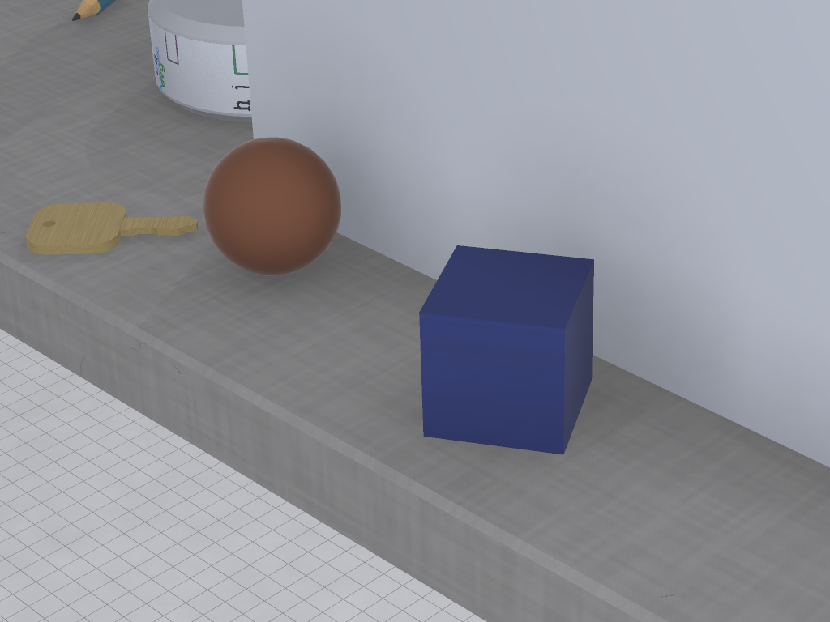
Input: Can you tell how far the key at 95,227 is from the camera?
A) 54.9 cm
B) 29.7 cm
C) 16.0 cm
Output: A) 54.9 cm
Input: How far back from the lens is the ball at 271,206?
A) 50.1 cm
B) 11.8 cm
C) 24.3 cm
Output: A) 50.1 cm
Input: How far from the spot at 224,150 is the key at 95,227?
A) 4.3 cm
B) 7.0 cm
C) 11.4 cm
D) 18.6 cm
Output: B) 7.0 cm
Input: So how far away from us is the spot at 551,294 in this picture?
A) 88.6 cm
B) 43.8 cm
C) 178.9 cm
D) 21.7 cm
Output: B) 43.8 cm
